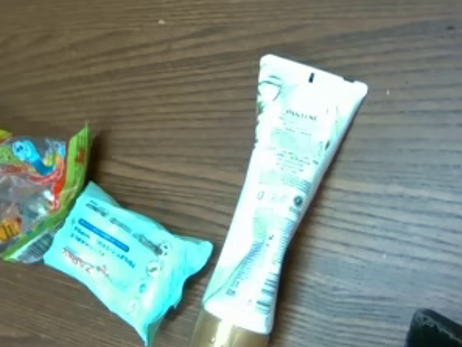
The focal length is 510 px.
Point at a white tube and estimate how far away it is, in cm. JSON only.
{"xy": [308, 98], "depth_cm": 34.4}
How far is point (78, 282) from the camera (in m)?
0.430
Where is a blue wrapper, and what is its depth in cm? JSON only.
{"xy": [115, 249], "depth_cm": 38.1}
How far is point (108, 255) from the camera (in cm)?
38.3
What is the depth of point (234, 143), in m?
0.395
